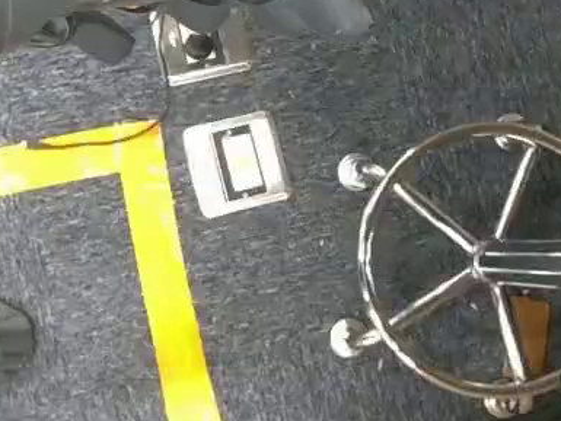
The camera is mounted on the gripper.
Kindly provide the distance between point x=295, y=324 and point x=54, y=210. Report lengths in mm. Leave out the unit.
329
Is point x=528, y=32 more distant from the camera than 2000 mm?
no
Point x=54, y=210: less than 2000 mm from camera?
yes
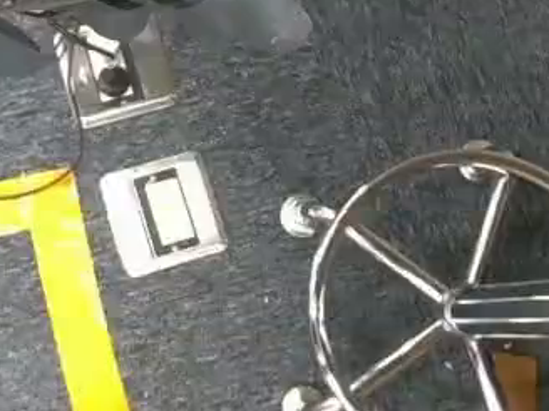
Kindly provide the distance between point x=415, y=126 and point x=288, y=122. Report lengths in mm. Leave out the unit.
144
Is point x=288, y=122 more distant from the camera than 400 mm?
yes
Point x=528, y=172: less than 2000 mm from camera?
yes
